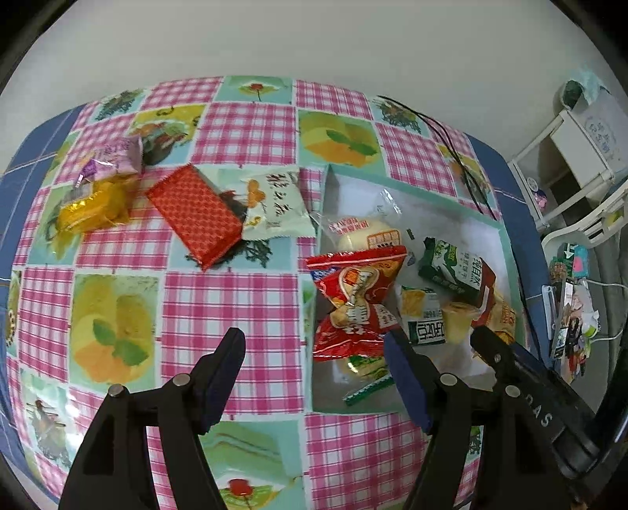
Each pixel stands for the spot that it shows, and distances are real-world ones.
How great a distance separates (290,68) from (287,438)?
0.49 metres

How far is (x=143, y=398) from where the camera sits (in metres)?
0.06

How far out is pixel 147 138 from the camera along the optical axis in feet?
0.73

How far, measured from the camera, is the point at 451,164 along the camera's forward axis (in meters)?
0.33

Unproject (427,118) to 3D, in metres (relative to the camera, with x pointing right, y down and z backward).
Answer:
(0.212, -0.280, -0.345)

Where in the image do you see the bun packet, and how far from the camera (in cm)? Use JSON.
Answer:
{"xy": [367, 237], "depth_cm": 18.5}

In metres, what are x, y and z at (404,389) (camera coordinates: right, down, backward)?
(0.036, 0.047, -0.081)

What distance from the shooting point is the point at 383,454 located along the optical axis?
173 mm

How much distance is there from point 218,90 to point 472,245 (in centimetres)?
43.5

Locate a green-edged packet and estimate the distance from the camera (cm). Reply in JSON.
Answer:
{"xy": [369, 388], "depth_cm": 18.0}

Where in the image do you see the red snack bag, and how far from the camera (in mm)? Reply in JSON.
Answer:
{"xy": [355, 302], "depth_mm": 146}

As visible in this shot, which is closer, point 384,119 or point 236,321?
point 236,321

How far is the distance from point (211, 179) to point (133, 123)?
18.6 centimetres

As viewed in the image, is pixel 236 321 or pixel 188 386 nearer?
pixel 188 386

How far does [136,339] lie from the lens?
0.16 m

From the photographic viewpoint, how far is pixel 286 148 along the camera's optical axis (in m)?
0.26

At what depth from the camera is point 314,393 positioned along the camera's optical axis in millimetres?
183

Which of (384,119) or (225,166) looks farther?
(384,119)

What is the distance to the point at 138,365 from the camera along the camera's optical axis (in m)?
0.16

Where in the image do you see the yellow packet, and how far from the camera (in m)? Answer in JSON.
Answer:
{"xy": [504, 314], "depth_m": 0.216}

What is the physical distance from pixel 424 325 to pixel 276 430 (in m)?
0.16

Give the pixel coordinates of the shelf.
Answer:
[569, 141]
